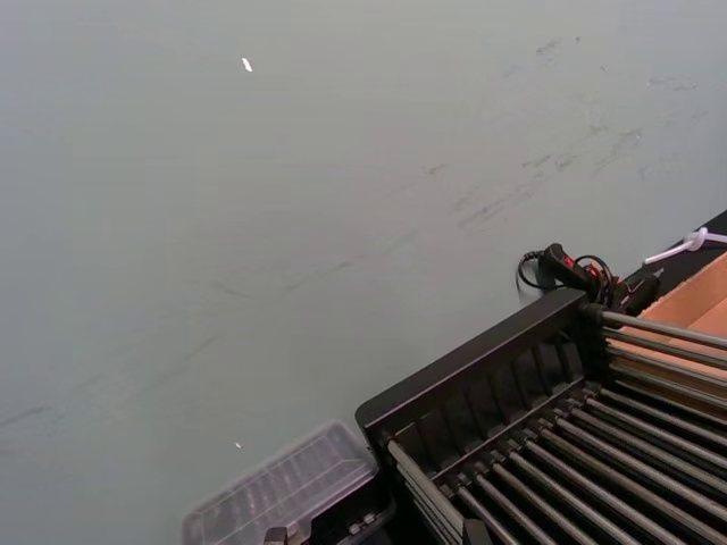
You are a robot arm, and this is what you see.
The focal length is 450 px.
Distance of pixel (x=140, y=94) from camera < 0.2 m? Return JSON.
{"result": false}

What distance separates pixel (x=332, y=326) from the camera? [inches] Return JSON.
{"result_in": 16.9}

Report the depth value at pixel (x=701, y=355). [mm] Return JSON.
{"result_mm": 310}

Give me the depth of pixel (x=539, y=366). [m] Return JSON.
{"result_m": 0.404}

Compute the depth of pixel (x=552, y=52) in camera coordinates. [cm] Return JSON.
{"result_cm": 46.0}

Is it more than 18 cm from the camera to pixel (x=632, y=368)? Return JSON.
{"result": true}

